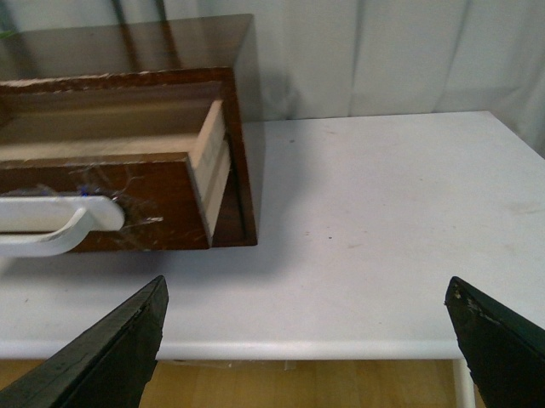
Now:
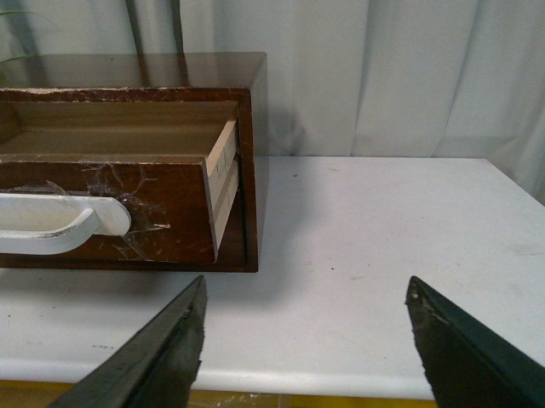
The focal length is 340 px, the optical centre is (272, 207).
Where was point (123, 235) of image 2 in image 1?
[118, 229]
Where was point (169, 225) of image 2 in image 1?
[161, 218]
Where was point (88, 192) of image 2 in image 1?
[79, 192]
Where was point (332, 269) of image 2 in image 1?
[330, 237]
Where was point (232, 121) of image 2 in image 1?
[219, 101]
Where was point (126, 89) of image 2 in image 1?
[107, 76]
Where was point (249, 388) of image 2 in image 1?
[252, 357]
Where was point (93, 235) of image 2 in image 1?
[90, 232]
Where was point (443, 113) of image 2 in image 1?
[443, 66]
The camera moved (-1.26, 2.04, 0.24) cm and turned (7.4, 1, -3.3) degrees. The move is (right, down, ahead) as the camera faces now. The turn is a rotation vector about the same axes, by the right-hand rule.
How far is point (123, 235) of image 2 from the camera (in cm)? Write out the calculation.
Same point in image 1: (118, 229)
Lens distortion: small
Without the rotation = (118, 229) rotated by (-7.4, -1, 3.3) degrees = (106, 265)
Disparity in y = 265 - 235 = 30 px
Pixels from centre = 265 - 207 = 58 px
Depth = (focal length · move down - pixels from centre · move ahead) / disparity = (340 · 2.04 - 58 · 0.24) / 30 = (693.6 - 13.92) / 30 = 679.68 / 30 = 22.7 cm
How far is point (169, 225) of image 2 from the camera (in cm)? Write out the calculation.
Same point in image 1: (161, 218)
Lens distortion: small
Without the rotation = (161, 218) rotated by (-7.4, -1, 3.3) degrees = (151, 256)
Disparity in y = 256 - 225 = 31 px
Pixels from centre = 256 - 207 = 49 px
Depth = (focal length · move down - pixels from centre · move ahead) / disparity = (340 · 2.04 - 49 · 0.24) / 31 = (693.6 - 11.76) / 31 = 681.84 / 31 = 22.0 cm
